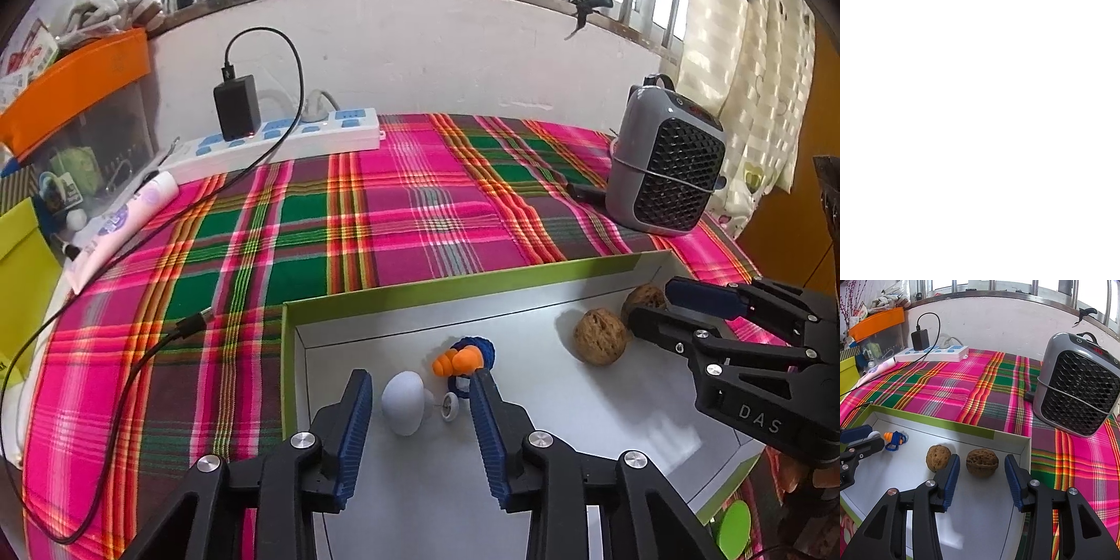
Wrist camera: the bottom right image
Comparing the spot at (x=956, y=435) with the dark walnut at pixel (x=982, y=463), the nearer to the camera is the dark walnut at pixel (x=982, y=463).
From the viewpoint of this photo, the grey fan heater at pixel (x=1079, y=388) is 4.6 in away.
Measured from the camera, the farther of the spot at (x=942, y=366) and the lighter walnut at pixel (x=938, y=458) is the spot at (x=942, y=366).
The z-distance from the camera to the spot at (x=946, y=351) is 12.5 in.
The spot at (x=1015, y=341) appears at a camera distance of 15.3 in.
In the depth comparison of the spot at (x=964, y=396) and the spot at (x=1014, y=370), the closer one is the spot at (x=964, y=396).
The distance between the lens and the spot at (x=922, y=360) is 13.3 in.
